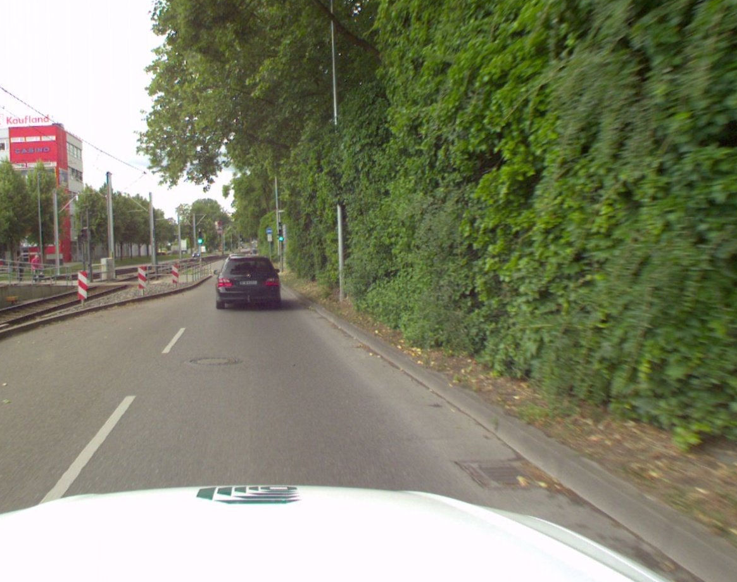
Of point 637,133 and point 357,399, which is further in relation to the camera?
point 357,399

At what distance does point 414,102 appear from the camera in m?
7.41

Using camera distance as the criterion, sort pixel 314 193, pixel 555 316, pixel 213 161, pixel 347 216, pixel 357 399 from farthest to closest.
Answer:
pixel 213 161 → pixel 314 193 → pixel 347 216 → pixel 357 399 → pixel 555 316

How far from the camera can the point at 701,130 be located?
3767mm

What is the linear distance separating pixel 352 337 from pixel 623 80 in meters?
7.59

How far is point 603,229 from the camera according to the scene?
4.73 meters

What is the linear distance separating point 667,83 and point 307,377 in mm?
5068

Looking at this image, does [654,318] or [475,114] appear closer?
[654,318]

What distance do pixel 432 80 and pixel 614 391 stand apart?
3.08 metres

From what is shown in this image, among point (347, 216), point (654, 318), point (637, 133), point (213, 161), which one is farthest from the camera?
point (213, 161)

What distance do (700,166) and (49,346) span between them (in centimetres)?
935

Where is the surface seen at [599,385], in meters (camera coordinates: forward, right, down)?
(5.06, 1.63, 0.67)

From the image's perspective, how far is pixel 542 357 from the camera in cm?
560

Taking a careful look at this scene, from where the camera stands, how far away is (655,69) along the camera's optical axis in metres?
3.84

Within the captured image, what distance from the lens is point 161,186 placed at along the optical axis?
85.7 feet

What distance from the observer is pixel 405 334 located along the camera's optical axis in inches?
358

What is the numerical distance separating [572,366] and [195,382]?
4.13 meters

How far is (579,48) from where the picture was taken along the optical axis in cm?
399

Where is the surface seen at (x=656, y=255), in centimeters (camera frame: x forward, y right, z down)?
(414, 166, -22)

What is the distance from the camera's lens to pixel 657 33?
377 centimetres

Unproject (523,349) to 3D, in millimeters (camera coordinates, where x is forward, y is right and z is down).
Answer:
(5665, 1241, 478)

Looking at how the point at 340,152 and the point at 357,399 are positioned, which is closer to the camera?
the point at 357,399

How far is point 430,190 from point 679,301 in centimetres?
413
